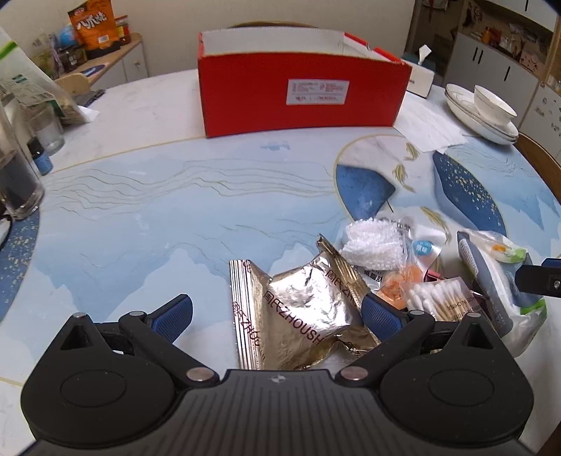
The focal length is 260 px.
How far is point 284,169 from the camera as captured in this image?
278mm

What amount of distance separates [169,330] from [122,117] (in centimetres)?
40.3

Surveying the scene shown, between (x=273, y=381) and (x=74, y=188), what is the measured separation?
33.1cm

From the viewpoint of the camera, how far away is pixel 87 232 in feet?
0.708

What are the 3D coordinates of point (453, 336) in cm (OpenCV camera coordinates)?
(6.0, 3.5, 6.9)

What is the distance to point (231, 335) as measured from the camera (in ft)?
0.561

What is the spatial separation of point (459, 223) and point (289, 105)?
0.247 meters

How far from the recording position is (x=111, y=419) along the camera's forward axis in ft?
0.121

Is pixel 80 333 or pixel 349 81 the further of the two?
pixel 349 81

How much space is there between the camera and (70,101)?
0.306 m

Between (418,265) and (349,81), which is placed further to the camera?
(349,81)

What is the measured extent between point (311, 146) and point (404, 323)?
10.15 inches

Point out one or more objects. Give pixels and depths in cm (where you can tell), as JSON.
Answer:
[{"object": "crumpled gold foil packet", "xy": [302, 309], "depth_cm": 14.4}, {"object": "white fluffy cloth", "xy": [372, 242], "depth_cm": 18.8}, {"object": "cotton swab pack", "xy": [438, 298], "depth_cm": 13.5}, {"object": "glass jar", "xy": [14, 179]}, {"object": "open red box", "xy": [302, 95], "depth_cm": 28.7}]

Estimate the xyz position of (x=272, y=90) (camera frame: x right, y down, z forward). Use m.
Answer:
(-0.005, -0.166, 0.273)

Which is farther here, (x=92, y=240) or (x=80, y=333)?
(x=92, y=240)

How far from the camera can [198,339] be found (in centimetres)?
16.7

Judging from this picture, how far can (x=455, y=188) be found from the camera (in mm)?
282

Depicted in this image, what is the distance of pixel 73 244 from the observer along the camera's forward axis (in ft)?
0.675
